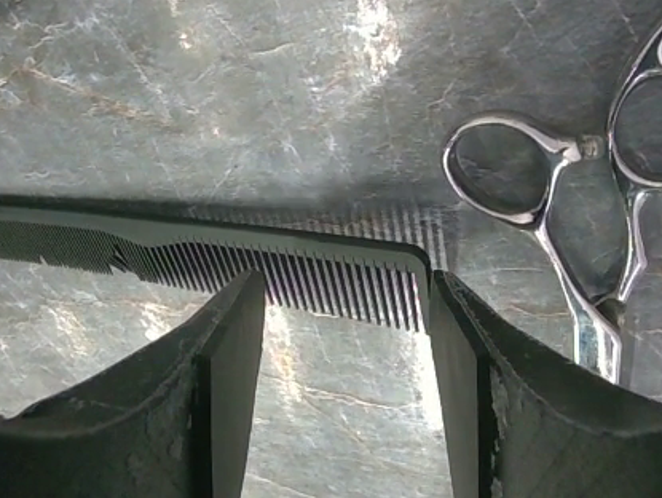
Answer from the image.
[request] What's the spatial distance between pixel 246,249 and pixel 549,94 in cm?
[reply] My estimate is 9.5 cm.
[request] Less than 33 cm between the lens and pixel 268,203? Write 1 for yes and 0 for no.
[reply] 1
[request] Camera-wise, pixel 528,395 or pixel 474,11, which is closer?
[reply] That would be pixel 528,395.
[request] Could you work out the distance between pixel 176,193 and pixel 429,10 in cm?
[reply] They're about 9.5 cm apart.
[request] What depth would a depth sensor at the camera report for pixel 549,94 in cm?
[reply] The depth is 12.3 cm.
